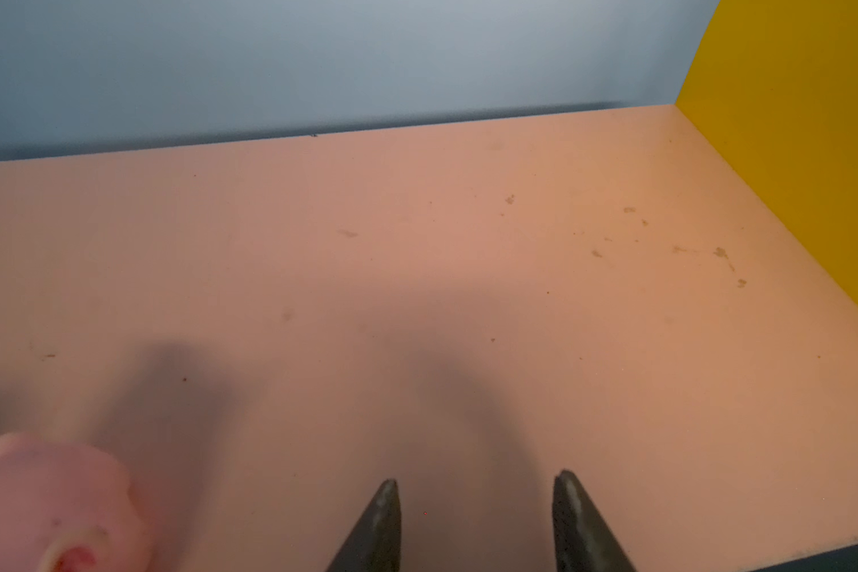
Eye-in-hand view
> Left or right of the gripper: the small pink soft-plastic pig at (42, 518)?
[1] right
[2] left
[2]
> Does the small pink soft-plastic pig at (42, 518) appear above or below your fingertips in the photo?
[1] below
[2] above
[1]
